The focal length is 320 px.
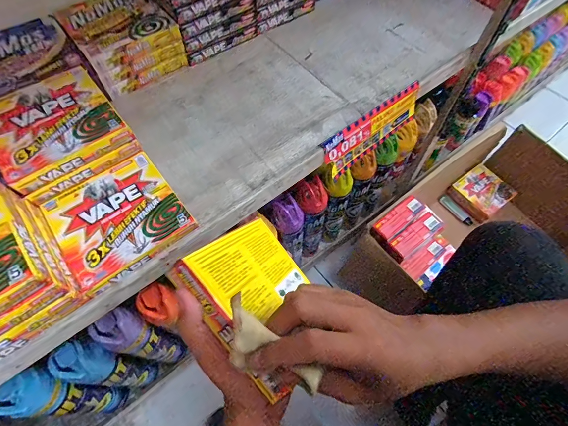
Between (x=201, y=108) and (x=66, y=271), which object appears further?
(x=201, y=108)

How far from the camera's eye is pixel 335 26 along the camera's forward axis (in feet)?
2.02

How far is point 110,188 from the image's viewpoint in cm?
40.0

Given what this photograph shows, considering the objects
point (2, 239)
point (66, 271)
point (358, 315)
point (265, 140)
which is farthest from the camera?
point (265, 140)

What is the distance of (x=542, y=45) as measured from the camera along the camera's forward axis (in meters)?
1.00

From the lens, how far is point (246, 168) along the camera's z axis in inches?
17.50

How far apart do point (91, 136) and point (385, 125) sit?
15.84 inches

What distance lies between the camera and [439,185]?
3.109 ft

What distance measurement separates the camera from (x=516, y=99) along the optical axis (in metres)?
1.06

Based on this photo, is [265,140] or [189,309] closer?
[189,309]

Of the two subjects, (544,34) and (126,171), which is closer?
(126,171)

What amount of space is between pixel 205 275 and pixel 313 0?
588 millimetres

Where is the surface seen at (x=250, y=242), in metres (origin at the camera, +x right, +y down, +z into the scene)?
(-0.033, 0.030, 0.324)

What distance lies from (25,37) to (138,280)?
0.40 metres

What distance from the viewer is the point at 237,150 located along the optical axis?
18.12 inches

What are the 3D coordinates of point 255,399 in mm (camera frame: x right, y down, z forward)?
(-22, 147, 255)

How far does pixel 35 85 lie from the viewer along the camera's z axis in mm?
425

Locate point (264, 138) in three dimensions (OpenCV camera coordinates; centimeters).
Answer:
(-2.8, -10.7, 46.9)

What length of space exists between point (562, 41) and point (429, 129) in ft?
2.56

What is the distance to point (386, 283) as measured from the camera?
2.193 feet

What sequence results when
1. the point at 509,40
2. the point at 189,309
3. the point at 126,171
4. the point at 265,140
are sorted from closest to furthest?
1. the point at 189,309
2. the point at 126,171
3. the point at 265,140
4. the point at 509,40

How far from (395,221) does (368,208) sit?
0.15m

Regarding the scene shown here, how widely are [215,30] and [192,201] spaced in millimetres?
302
